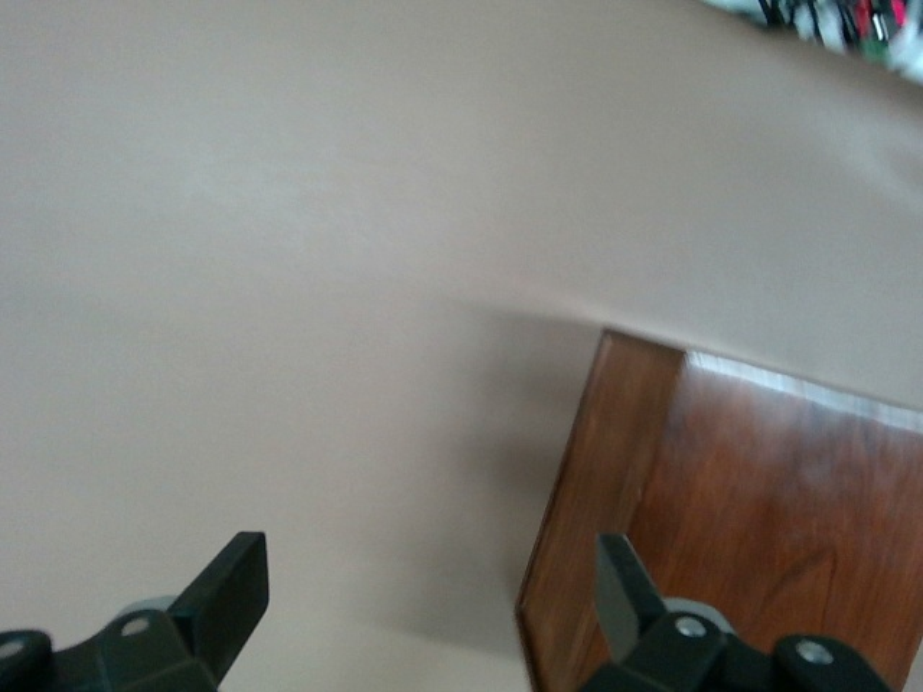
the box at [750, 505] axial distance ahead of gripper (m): 0.251
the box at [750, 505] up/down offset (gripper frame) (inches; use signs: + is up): -3.0
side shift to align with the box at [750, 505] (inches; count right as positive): 8.9
